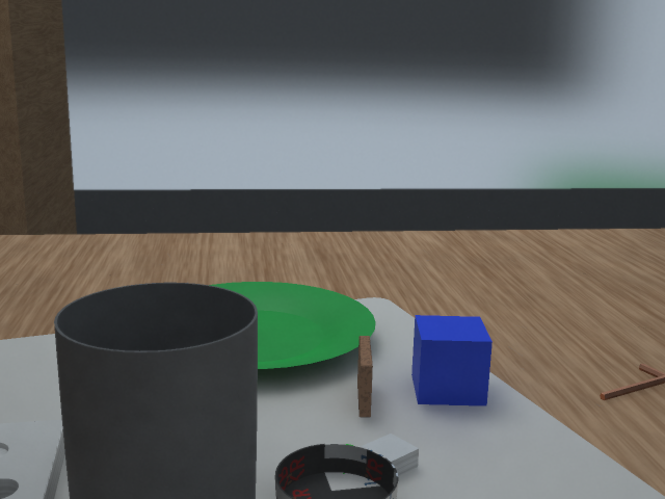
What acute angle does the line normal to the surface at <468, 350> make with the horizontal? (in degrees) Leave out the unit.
0
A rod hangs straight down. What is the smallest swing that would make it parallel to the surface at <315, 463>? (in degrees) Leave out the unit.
5
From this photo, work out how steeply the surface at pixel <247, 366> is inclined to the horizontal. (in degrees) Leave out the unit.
90
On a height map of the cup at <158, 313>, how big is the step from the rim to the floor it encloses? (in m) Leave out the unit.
0.114
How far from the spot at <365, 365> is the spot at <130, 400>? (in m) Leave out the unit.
0.221
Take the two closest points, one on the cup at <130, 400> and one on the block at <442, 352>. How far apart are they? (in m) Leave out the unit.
0.167
